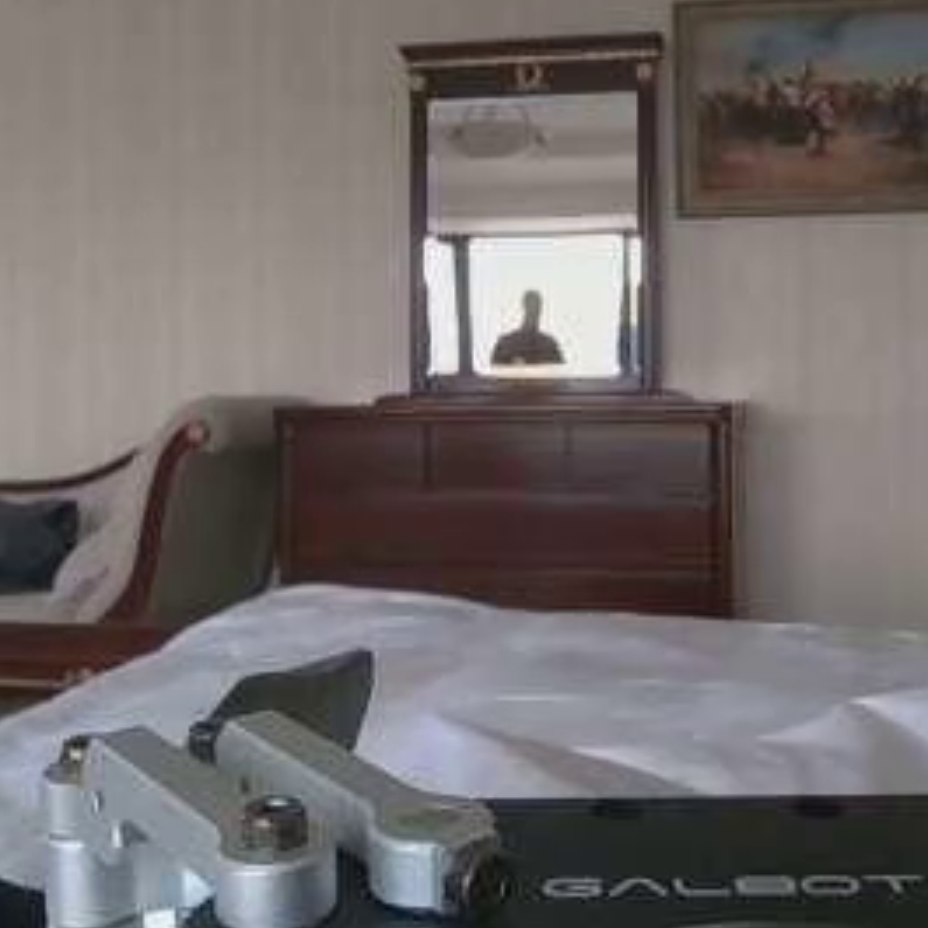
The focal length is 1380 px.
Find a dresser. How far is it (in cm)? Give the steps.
Position in the image: (558, 502)
Edges: (281, 506), (737, 506)
Span in pixels = 737 - 281 = 456 px
True span ≈ 115.6 cm
Distance from the camera = focal length · true span / span in pixels = 1380 · 115.6 / 456 = 349.8 cm
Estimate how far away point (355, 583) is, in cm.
347.9
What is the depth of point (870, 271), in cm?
376.7
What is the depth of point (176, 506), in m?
3.31
